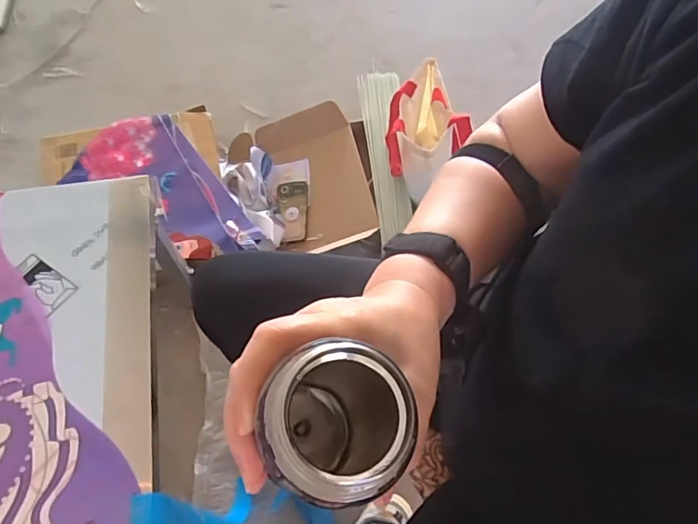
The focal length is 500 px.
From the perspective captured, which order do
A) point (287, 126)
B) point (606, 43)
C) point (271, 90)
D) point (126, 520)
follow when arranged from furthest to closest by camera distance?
point (271, 90) > point (287, 126) > point (126, 520) > point (606, 43)

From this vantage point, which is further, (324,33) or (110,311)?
(324,33)

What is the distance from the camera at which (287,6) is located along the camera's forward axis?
4.943ft

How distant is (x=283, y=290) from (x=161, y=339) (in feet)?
1.633

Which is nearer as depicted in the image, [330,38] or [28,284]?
[28,284]

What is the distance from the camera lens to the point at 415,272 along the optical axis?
31.7 centimetres

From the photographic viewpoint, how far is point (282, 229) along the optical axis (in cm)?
115.1

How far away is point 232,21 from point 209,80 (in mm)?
210

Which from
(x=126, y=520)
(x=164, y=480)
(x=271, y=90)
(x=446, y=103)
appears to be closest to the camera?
(x=126, y=520)

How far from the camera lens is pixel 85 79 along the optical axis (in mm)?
1349

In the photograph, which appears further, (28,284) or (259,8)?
(259,8)

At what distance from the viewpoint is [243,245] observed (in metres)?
1.063

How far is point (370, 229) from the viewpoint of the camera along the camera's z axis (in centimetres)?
117.3

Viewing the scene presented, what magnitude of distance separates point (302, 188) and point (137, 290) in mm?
588

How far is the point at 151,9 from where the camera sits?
4.706 ft

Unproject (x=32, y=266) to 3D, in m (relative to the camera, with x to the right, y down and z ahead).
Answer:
(-0.429, 0.006, 0.666)

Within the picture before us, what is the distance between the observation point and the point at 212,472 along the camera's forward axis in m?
0.972

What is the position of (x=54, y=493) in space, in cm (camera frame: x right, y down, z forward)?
(-33.1, 26.0, 55.2)

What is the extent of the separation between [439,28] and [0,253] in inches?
56.06

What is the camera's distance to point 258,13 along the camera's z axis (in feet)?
4.872

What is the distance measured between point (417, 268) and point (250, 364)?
13.7cm

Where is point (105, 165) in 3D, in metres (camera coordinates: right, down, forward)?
(-0.540, -0.214, 1.093)

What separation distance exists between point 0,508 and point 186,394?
459mm
